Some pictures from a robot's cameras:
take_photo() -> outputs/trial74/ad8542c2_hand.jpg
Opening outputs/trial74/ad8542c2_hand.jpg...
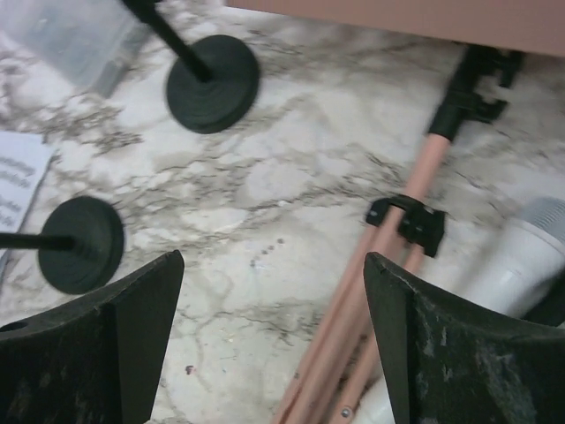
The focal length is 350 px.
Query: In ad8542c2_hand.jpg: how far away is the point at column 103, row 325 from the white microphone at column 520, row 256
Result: 10 inches
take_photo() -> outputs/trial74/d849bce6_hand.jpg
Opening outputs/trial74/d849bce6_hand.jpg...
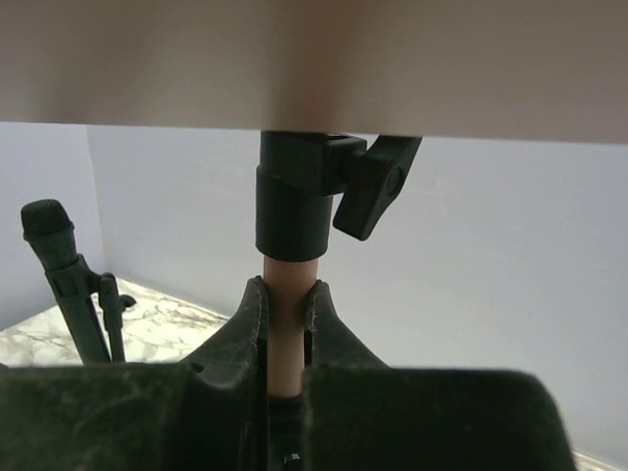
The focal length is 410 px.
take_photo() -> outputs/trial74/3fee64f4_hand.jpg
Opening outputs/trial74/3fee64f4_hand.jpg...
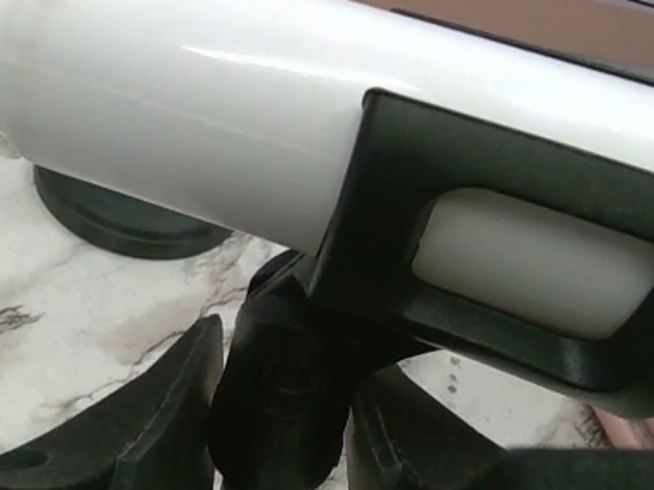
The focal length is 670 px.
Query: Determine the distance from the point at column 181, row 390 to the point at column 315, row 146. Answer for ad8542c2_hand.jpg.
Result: 11 inches
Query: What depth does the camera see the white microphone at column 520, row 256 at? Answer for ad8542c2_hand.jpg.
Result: 9 inches
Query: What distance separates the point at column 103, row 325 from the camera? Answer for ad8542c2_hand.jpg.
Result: 3 inches
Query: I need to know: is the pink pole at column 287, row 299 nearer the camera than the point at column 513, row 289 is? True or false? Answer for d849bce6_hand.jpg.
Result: true
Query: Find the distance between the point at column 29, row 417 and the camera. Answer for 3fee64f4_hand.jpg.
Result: 10 inches
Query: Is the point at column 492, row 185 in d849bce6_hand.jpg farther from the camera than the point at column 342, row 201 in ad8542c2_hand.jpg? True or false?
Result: true
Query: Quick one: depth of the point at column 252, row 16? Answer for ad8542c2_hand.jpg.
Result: 15 inches
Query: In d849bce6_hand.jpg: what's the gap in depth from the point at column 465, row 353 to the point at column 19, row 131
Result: 3 inches
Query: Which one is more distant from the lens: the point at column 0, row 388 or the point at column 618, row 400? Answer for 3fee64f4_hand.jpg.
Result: the point at column 0, row 388
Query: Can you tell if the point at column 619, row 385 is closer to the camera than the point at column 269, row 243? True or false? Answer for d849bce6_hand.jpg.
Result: false
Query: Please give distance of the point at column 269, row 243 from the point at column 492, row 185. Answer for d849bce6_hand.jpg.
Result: 17 inches
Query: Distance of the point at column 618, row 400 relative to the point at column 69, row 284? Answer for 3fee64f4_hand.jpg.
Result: 11 inches
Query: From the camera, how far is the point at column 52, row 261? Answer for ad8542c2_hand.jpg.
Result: 15 inches
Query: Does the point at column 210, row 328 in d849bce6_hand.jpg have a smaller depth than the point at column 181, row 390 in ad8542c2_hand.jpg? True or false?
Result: false
